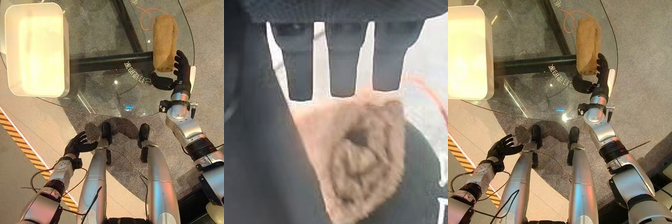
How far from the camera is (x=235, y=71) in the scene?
5.5 centimetres

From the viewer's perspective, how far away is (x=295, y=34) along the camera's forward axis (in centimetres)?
11.3

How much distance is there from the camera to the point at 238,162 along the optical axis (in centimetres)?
5.7

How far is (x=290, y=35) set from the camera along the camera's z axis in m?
0.11

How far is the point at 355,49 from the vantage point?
0.366 ft

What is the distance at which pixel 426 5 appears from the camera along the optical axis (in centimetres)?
6.5

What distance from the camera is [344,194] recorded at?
18.5 centimetres

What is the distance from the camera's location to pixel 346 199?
185mm

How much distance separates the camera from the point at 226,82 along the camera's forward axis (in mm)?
54
